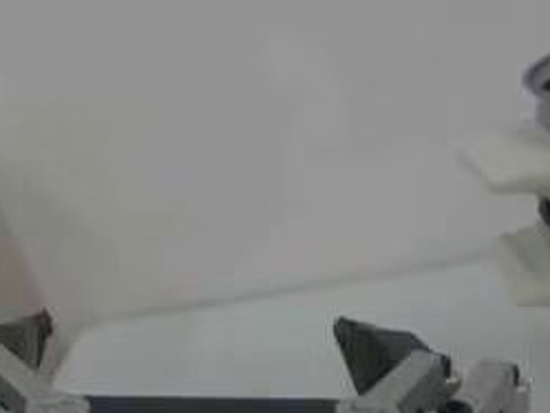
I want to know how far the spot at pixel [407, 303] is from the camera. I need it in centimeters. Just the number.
67.4
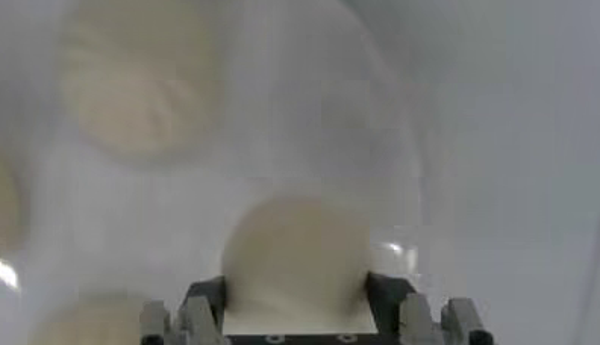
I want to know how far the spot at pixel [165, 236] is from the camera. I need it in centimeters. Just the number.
26.7
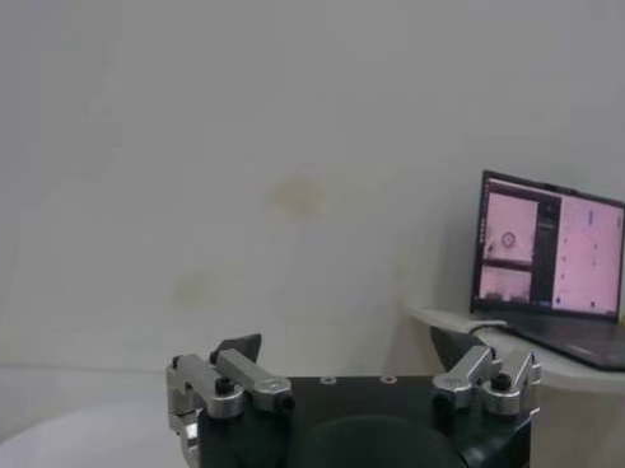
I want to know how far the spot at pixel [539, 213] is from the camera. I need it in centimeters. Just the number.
77.8
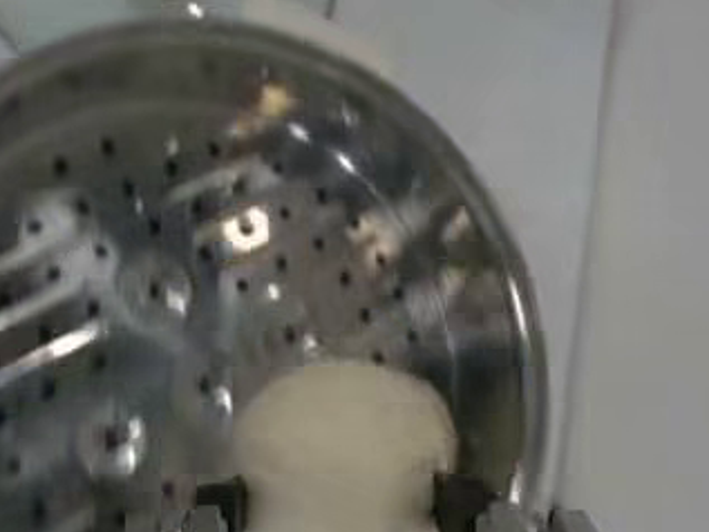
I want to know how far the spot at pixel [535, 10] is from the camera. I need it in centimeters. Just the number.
69.3
